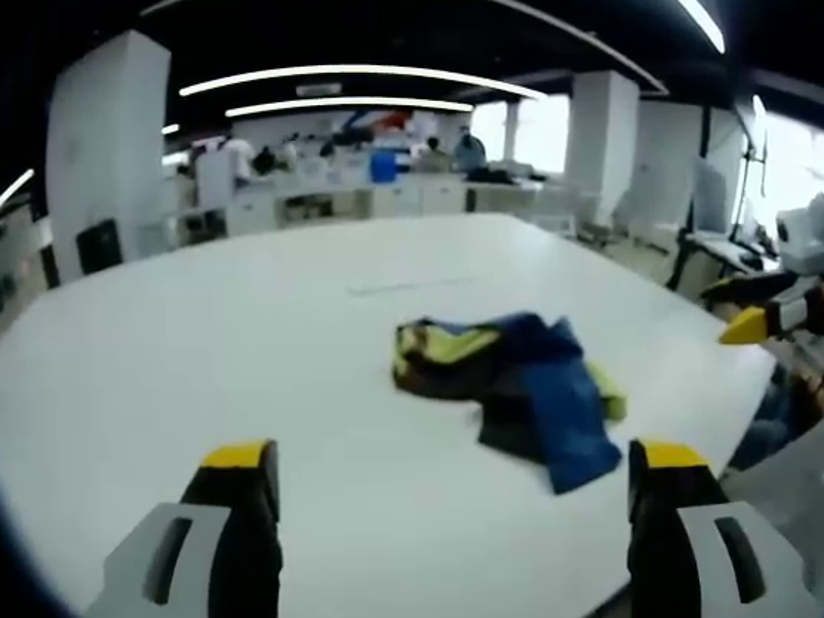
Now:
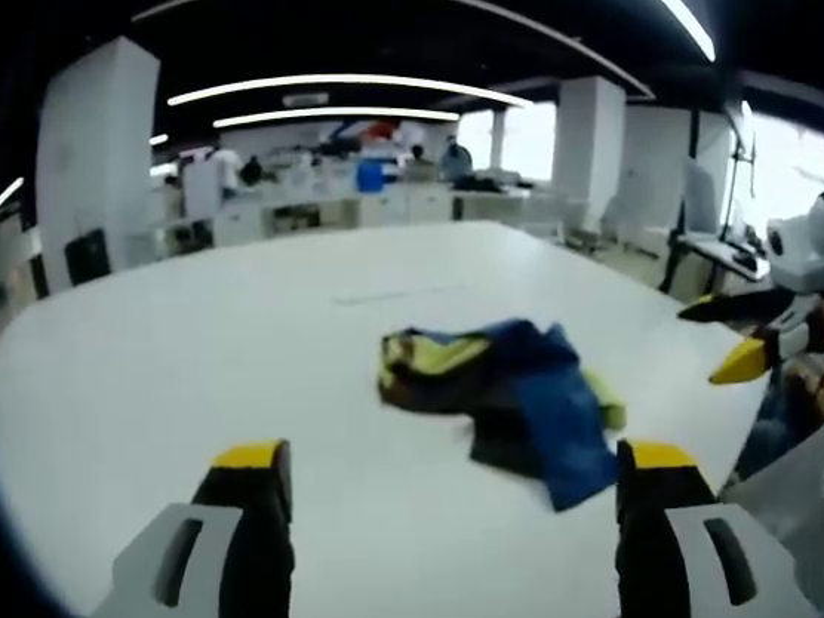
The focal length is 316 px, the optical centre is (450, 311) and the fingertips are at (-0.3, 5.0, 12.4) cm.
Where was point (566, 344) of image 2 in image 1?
[571, 337]
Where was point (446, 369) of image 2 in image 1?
[458, 358]
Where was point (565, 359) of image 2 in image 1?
[569, 351]
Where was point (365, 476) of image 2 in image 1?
[378, 458]
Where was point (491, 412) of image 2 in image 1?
[499, 399]
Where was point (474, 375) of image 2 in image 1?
[484, 365]
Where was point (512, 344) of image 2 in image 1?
[520, 336]
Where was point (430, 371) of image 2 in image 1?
[443, 359]
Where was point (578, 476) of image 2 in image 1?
[579, 462]
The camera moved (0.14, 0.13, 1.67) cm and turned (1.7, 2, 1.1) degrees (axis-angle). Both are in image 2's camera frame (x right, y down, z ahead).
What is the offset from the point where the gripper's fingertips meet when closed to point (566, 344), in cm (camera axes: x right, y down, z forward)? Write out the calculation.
Match in image 1: (571, 337)
Lens distortion: small
With the camera's turn undone = (571, 337) rotated by (-1.7, -2, -1.1) degrees = (559, 344)
Shift in x = 559 − 566 = -7 px, too small to triangulate
Depth ≈ 33.4 cm
Right of the camera ≈ 12.9 cm
Down from the camera ≈ 3.7 cm
Offset = (right, down, depth) − fingertips = (12.9, 3.7, 33.4) − (-0.3, 5.0, 12.4) = (13.2, -1.3, 21.0) cm
Would closing now pinch that exact spot? no
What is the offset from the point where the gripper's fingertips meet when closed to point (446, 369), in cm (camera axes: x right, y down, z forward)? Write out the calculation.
Match in image 1: (458, 358)
Lens distortion: small
With the camera's turn undone = (458, 358) rotated by (-1.7, -2, -1.1) degrees = (448, 368)
Shift in x = 448 − 446 = 2 px, too small to triangulate
Depth ≈ 34.4 cm
Right of the camera = (x − centre x) × depth / focal length = (446 − 450) × 34.4 / 316 = -0.4 cm
Down from the camera = (y − centre y) × depth / focal length = (369 − 311) × 34.4 / 316 = 6.3 cm
Offset = (right, down, depth) − fingertips = (-0.4, 6.3, 34.4) − (-0.3, 5.0, 12.4) = (-0.1, 1.3, 22.0) cm
Would closing now pinch that exact spot? no
